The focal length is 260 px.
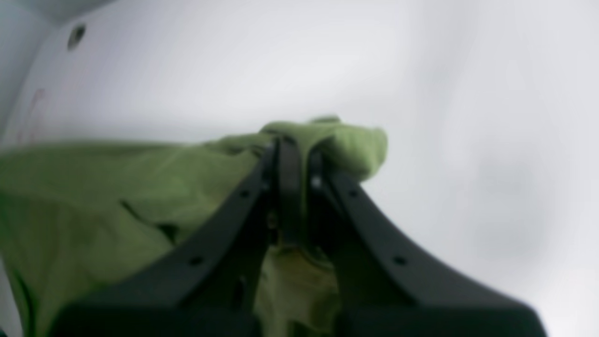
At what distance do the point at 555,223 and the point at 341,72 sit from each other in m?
0.241

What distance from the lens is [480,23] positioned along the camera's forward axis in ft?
0.830

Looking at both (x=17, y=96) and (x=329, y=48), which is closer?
(x=329, y=48)

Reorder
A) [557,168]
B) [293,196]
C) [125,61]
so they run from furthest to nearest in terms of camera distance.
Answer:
[125,61], [557,168], [293,196]

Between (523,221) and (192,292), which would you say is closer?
(192,292)

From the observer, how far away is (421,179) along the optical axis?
0.785 ft

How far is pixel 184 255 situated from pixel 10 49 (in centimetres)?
107.5

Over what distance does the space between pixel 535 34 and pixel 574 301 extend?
0.736 ft

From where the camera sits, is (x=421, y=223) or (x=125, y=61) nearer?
(x=421, y=223)

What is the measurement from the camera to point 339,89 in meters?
0.299

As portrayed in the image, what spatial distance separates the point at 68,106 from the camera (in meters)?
0.547

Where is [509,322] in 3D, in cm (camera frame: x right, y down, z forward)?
(3.1, 2.3, 3.8)

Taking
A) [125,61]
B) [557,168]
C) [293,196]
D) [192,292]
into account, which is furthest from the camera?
[125,61]

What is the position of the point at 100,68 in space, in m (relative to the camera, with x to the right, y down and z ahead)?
(-0.421, -0.211, 0.536)

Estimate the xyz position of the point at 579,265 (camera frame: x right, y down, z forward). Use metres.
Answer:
(0.205, 0.071, 0.184)

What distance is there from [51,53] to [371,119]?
0.869 metres

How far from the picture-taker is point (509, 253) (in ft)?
0.660

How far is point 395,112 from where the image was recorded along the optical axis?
0.871 feet

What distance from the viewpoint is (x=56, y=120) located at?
0.552 metres

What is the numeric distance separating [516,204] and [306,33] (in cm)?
29.9

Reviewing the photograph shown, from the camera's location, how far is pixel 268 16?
14.92 inches

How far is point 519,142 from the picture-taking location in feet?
0.710

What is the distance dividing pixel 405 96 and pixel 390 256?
0.243m
